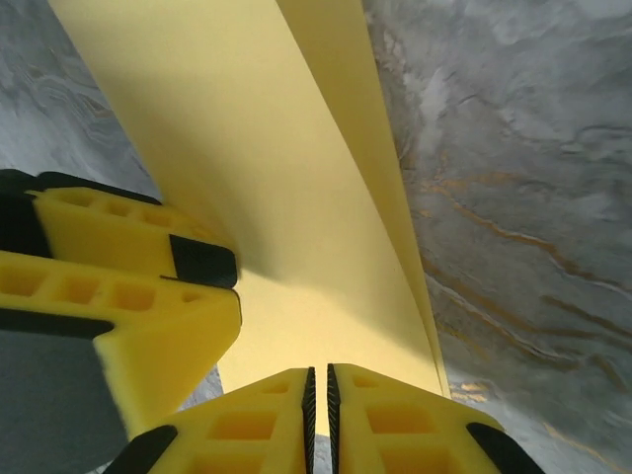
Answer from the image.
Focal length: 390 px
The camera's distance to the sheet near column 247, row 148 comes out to 4 inches.
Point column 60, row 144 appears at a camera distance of 7 inches.
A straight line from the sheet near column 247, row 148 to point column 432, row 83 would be 2 inches long.
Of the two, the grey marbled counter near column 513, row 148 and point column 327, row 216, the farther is point column 327, row 216.
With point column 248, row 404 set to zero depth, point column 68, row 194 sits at 2 inches.
